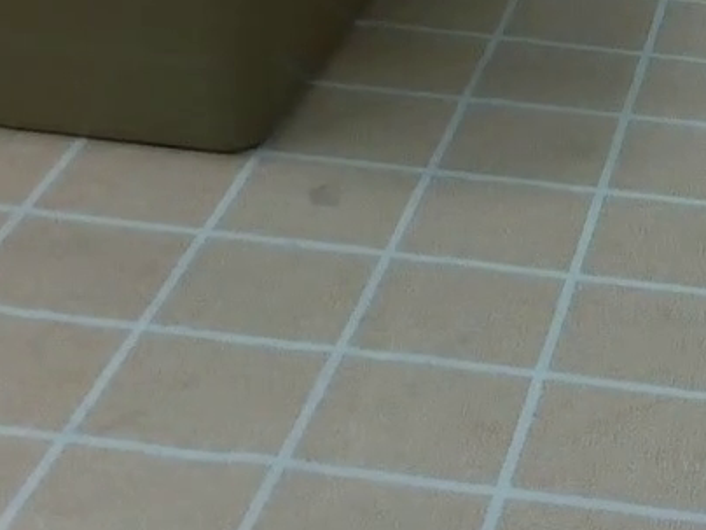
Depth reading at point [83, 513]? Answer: The depth is 13.5 in.
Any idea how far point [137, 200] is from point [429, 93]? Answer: Around 3.7 in, point to point.
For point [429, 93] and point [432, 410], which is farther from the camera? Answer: Point [429, 93] is farther.
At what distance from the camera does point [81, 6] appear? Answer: That's 16.5 in.
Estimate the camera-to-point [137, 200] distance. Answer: Looks like 17.2 in.
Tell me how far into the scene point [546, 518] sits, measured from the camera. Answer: Depth: 13.0 in.
